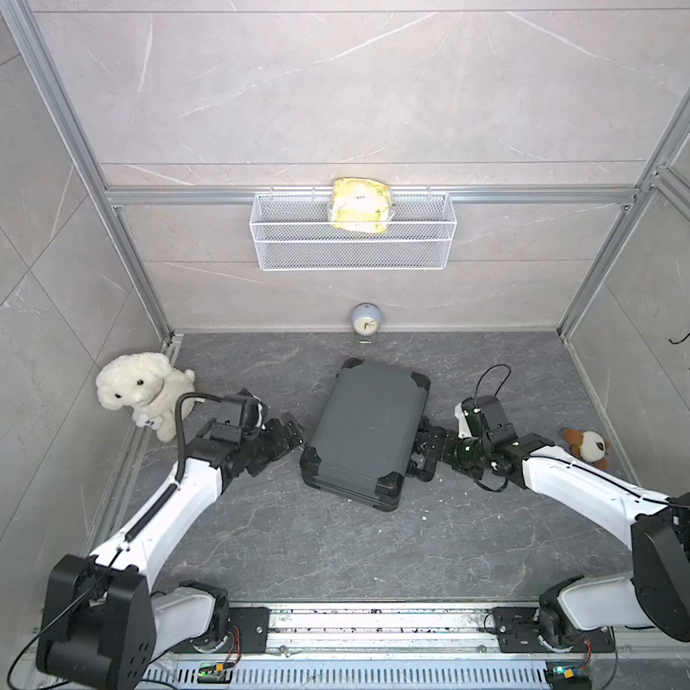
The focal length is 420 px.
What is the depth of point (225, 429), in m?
0.658
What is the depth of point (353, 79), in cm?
77.5
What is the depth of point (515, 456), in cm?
62.6
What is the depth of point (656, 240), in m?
0.919
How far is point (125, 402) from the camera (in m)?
0.901
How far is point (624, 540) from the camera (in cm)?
48.7
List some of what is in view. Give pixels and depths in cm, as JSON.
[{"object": "white wire mesh basket", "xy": [287, 230], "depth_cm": 91.8}, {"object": "yellow cloth bundle", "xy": [359, 203], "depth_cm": 87.1}]
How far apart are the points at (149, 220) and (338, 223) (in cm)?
46.4
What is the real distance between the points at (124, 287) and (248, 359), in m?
0.357
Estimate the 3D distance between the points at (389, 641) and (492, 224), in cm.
91.7
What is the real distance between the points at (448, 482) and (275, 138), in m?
0.817
